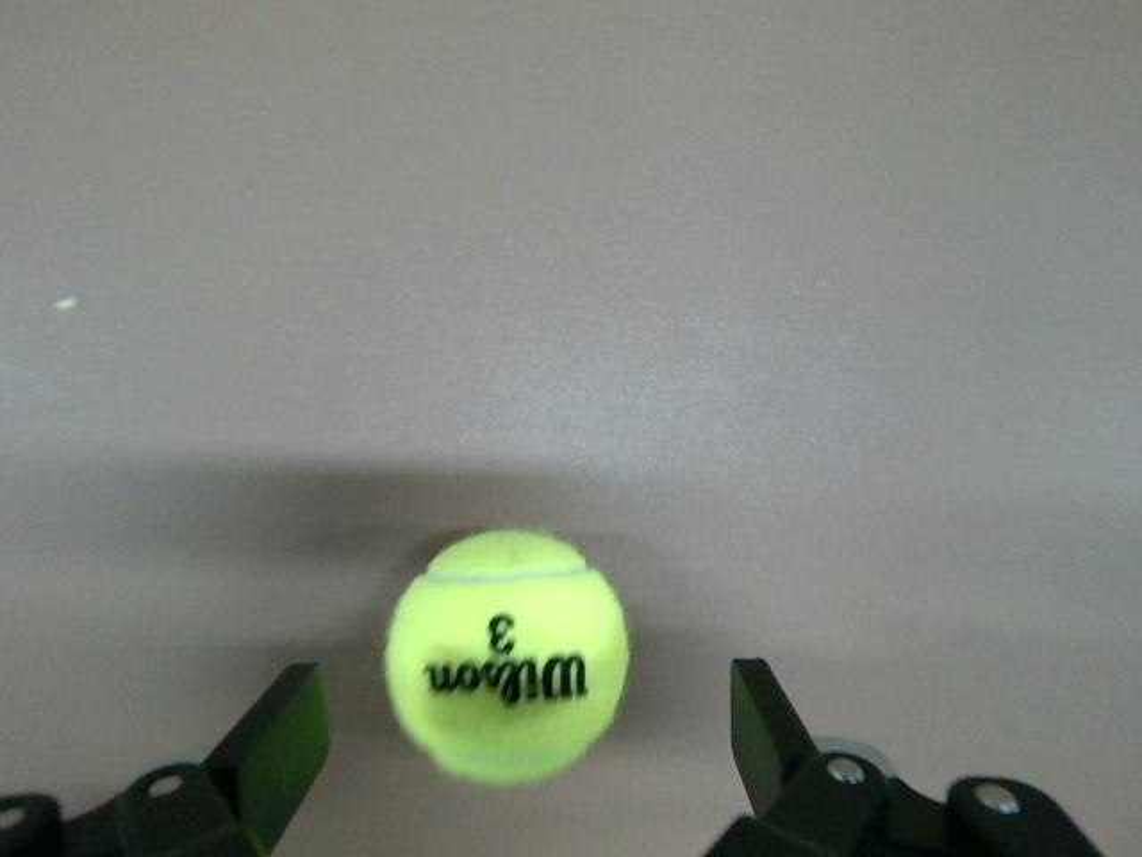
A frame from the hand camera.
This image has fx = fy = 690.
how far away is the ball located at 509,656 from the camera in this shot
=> Around 0.168 m
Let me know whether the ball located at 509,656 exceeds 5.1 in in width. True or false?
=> False
